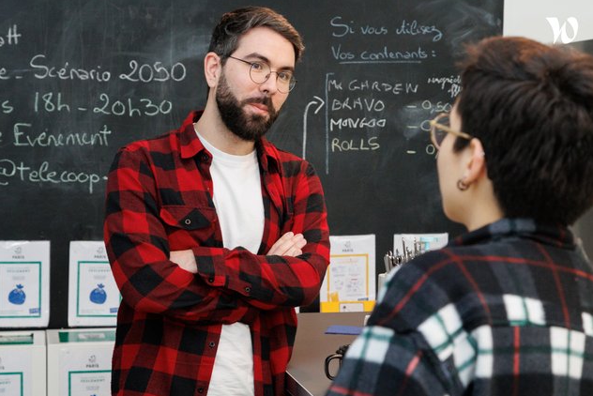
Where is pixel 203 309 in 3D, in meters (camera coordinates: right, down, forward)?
(-0.23, 0.27, 2.10)

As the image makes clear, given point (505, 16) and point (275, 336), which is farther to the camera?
point (505, 16)

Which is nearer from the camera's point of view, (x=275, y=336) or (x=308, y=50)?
(x=275, y=336)

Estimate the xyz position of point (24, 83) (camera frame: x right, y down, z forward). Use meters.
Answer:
(-1.02, -0.43, 3.23)

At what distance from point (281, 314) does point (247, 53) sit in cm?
72

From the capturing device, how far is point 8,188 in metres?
3.22

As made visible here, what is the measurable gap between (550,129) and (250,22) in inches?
57.6

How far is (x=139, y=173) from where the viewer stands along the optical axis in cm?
222

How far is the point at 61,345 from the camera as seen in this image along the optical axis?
10.6ft

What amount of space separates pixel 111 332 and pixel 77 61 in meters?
1.06

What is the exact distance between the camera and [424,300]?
103 centimetres

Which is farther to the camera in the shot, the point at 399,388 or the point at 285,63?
the point at 285,63

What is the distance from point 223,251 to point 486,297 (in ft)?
3.96

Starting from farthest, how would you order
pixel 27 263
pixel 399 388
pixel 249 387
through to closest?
pixel 27 263 > pixel 249 387 > pixel 399 388

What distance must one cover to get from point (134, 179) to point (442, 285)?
132cm

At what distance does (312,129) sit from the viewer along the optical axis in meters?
3.52

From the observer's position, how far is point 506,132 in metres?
1.07

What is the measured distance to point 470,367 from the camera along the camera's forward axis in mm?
1024

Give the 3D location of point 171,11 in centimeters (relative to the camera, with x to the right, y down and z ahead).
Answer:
(-49, -73, 335)

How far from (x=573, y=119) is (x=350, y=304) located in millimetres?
2604

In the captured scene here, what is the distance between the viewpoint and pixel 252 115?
7.59ft

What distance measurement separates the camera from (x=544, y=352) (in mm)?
1043

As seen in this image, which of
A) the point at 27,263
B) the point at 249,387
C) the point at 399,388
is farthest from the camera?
the point at 27,263
